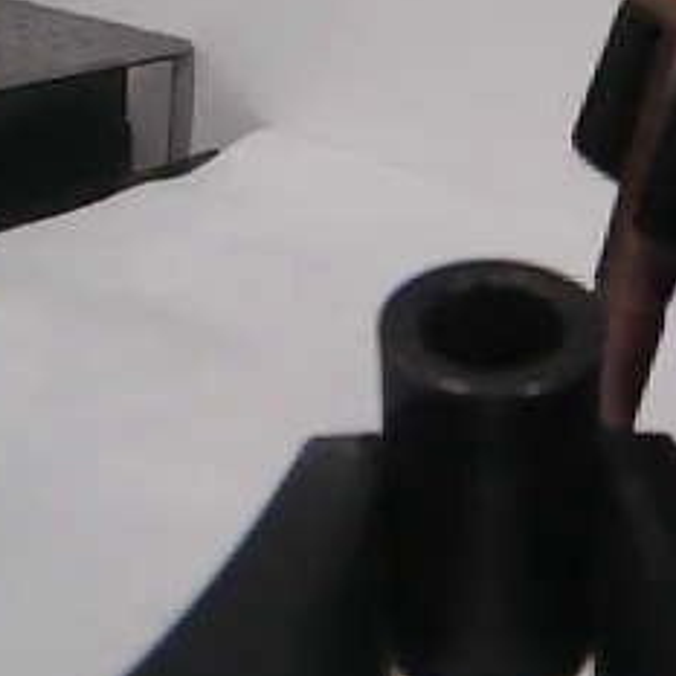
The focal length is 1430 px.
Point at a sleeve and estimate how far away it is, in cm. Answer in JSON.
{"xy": [485, 488], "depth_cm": 10.5}
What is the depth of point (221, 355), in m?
0.569
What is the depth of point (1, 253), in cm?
64.0
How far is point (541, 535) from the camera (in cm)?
10.7
